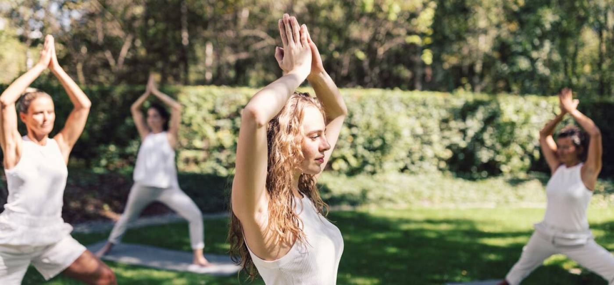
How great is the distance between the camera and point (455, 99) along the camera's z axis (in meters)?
13.7

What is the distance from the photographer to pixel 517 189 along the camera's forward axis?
39.4ft

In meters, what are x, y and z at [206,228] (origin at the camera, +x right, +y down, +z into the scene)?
(-1.49, 1.28, 8.32)

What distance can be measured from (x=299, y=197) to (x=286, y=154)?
0.31m

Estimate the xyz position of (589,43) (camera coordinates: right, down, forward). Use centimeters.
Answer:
(1205, -424, 2389)

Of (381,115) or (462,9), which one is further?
(462,9)

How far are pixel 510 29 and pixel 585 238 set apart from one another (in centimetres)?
1632

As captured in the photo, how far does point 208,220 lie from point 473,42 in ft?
52.3

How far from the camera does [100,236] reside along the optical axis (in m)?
7.73

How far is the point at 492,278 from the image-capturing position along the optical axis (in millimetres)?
6090

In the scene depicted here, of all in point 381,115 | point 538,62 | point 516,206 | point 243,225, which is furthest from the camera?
point 538,62

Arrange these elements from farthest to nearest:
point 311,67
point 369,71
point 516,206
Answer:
point 369,71 > point 516,206 > point 311,67

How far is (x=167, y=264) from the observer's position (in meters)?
6.31

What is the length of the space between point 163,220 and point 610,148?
11.6m

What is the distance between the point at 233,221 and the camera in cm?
232

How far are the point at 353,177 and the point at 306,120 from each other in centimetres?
1062

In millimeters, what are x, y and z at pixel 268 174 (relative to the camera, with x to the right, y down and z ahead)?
(-147, 122, 2141)

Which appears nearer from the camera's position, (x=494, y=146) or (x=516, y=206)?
(x=516, y=206)

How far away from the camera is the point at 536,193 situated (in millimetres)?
11602

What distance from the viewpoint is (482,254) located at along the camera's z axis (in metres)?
7.03

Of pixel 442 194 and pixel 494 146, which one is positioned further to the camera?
pixel 494 146

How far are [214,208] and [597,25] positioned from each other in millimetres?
14252

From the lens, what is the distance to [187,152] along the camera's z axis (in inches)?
485
